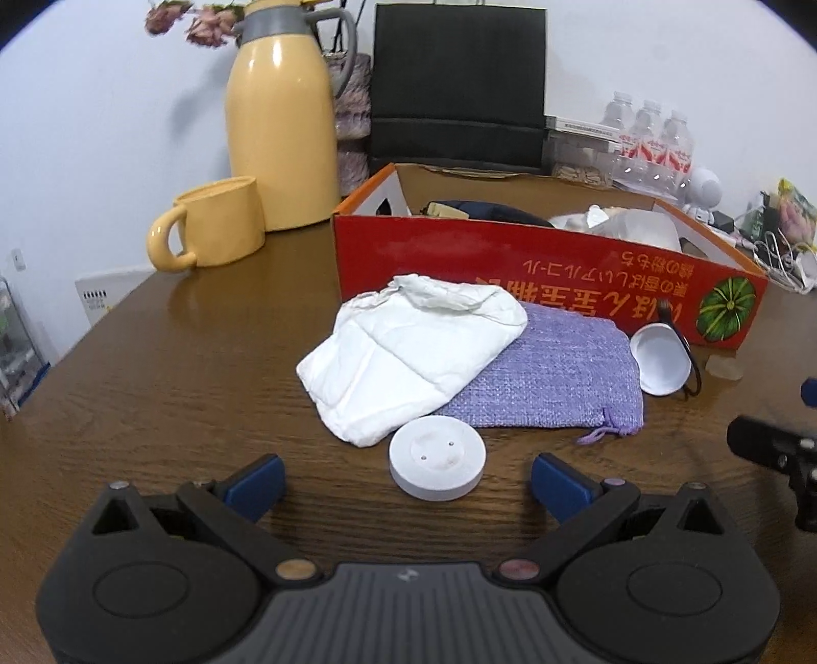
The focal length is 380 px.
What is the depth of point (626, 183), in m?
0.496
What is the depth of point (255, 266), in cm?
34.0
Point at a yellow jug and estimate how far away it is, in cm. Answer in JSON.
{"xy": [279, 109], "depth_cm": 33.4}
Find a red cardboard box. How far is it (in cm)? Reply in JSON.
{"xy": [594, 275], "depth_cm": 21.5}
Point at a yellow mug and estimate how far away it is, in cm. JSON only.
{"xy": [219, 217], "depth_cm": 32.1}
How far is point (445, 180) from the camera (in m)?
0.396
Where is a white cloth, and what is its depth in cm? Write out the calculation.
Location: (404, 347)
Edge pixels: (313, 399), (506, 291)
Size in pixels = sqrt((506 - 313)**2 + (399 - 291)**2) = 221 px
Actual size ~ 11.6 cm
Depth = focal length * actual size / size in pixels = 380 * 11.6 / 221 = 19.9 cm
